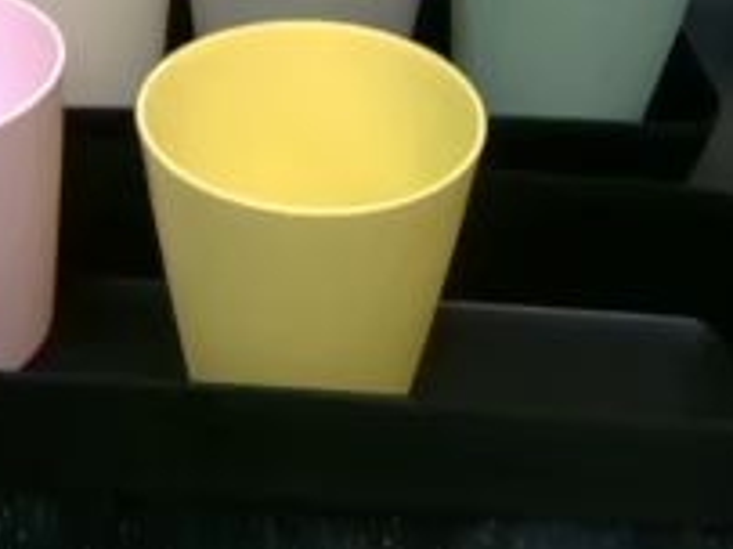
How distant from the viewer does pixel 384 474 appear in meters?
0.287

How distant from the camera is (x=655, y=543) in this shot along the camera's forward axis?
0.291 m

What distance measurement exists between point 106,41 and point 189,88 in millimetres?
79

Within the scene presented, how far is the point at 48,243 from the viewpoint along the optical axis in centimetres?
30.2

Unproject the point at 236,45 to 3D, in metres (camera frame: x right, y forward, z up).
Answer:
(-0.032, 0.291, 0.058)

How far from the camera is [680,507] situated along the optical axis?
11.37 inches

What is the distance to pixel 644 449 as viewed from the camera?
0.899ft

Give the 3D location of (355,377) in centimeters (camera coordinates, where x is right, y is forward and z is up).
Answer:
(-0.2, 28.6, -2.4)

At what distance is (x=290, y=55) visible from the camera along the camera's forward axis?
0.298 meters

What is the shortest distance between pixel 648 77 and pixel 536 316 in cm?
8.5

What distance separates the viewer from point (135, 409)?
0.900 feet

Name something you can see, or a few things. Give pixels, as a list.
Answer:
- yellow cup [312, 196]

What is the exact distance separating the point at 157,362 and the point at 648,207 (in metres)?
0.144

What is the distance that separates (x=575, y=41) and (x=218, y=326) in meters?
0.146

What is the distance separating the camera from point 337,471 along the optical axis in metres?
0.287
